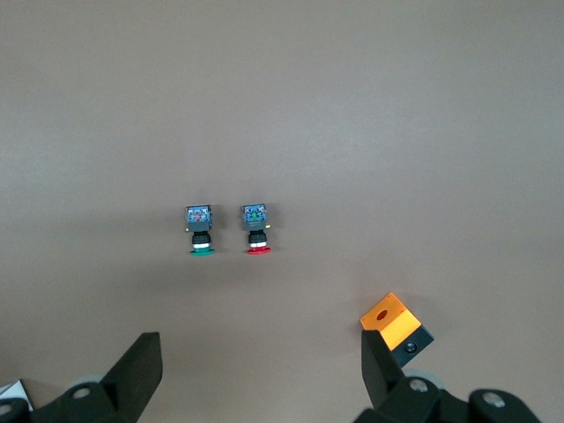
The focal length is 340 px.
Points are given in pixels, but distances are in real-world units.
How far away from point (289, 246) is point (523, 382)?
47.4 centimetres

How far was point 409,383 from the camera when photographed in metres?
0.106

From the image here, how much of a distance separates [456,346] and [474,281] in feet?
0.386

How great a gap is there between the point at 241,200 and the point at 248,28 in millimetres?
264

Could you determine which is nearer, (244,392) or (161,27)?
(161,27)

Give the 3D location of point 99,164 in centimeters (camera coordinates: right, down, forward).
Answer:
(-29.6, -7.8, 54.2)

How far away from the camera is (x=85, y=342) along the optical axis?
1.895 feet

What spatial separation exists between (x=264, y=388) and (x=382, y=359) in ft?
1.751

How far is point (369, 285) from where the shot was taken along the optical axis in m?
0.566

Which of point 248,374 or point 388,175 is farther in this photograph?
point 248,374

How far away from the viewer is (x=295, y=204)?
550 mm

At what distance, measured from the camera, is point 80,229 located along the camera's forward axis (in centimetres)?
55.4

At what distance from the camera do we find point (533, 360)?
58.2cm

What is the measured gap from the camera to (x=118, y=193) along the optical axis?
0.547m

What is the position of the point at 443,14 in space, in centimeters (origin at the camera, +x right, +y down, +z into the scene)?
(24.3, -30.3, 51.5)

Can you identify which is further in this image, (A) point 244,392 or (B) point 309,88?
(A) point 244,392

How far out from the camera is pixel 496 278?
1.851ft

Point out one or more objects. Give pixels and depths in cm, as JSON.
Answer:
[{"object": "green-capped button", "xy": [200, 230], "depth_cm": 52.6}]
